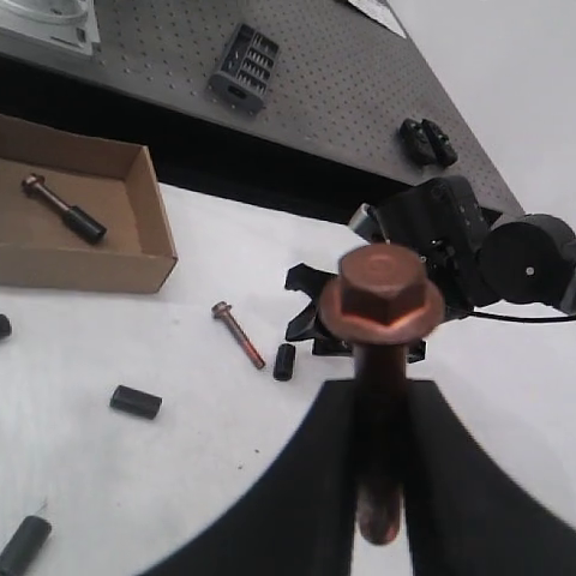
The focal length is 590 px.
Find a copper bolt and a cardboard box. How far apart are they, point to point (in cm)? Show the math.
Copper bolt: at (220, 309), depth ~ 55.1 cm
Cardboard box: at (105, 177), depth ~ 58.6 cm
Difference in the image plane ~ 17.6 cm
Depth difference = 58.6 - 55.1 = 3.5 cm
Distance = sqrt(difference in the image plane**2 + depth difference**2) = sqrt(17.6**2 + 3.5**2) = 17.9 cm
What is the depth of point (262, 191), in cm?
75.7
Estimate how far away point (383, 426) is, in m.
0.106
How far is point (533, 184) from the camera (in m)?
1.053
